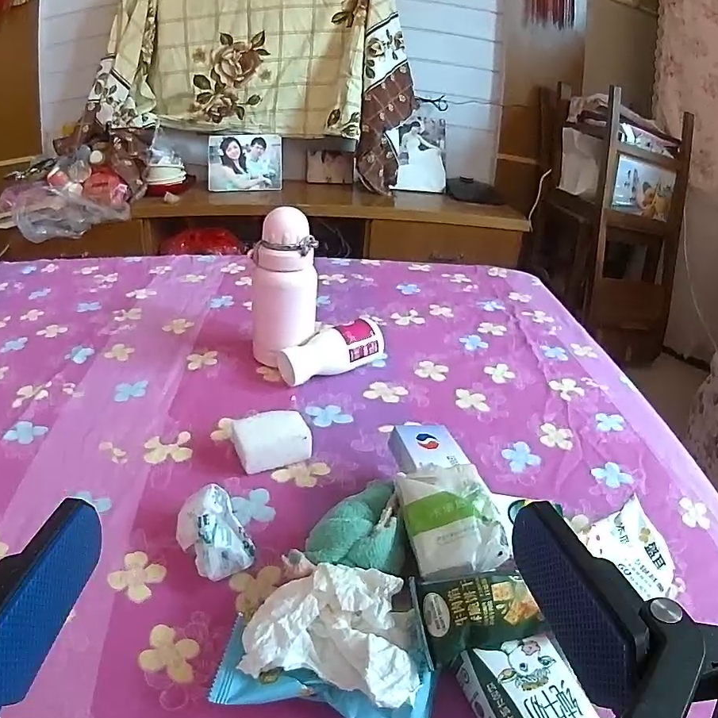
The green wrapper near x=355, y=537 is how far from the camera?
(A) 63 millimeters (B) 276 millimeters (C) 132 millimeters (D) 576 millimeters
B
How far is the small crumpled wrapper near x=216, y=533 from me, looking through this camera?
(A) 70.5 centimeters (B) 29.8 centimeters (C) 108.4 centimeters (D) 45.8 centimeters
B
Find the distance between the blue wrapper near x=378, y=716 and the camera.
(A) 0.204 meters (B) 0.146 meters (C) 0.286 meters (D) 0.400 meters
A
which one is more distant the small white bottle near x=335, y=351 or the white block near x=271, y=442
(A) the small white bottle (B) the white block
A
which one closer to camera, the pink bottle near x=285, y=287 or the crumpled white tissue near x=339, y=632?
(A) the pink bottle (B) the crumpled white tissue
B
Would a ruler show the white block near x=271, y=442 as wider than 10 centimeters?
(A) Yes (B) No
B
